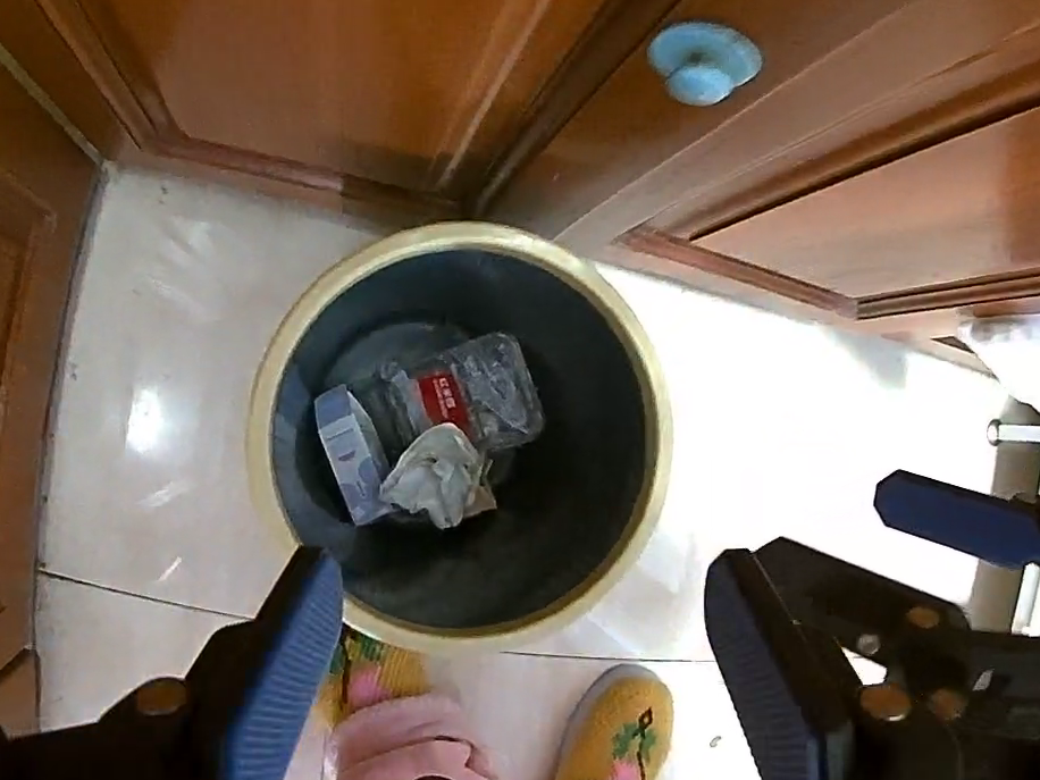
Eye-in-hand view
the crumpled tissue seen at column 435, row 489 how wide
7.5 centimeters.
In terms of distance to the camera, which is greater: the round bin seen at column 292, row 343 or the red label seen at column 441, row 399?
The red label.
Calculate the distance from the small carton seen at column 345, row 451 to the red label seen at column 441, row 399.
8.9 centimeters.
